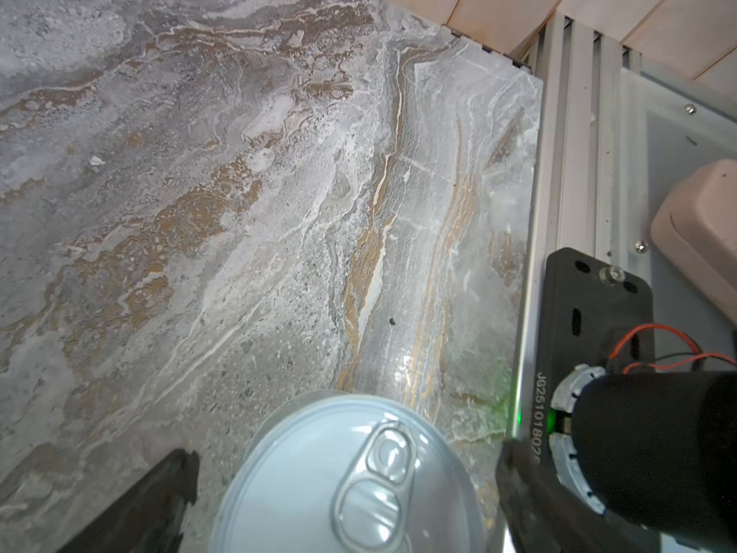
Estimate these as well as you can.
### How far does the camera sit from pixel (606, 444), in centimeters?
14.2

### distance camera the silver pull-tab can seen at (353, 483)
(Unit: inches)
3.4

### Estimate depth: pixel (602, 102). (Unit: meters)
0.271

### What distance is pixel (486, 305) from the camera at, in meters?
0.187

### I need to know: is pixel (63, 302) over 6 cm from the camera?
yes

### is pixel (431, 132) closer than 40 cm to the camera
yes

